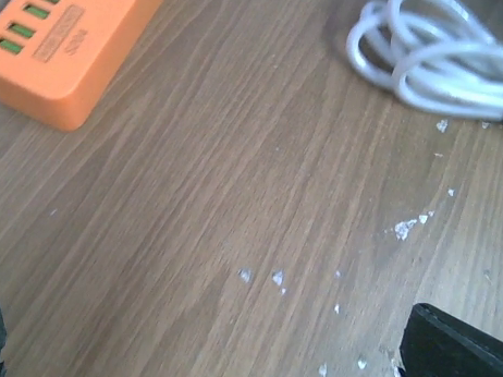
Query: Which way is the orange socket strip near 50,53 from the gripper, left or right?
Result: left
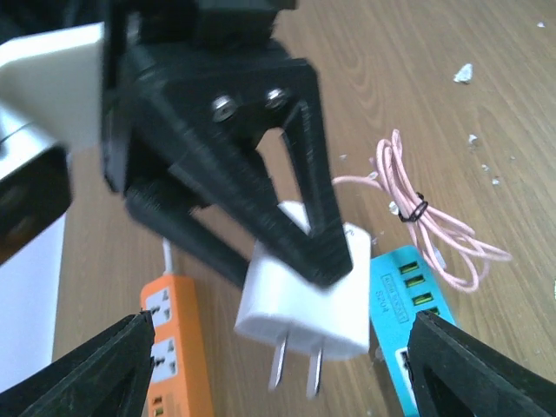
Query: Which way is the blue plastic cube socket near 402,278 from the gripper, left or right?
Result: right
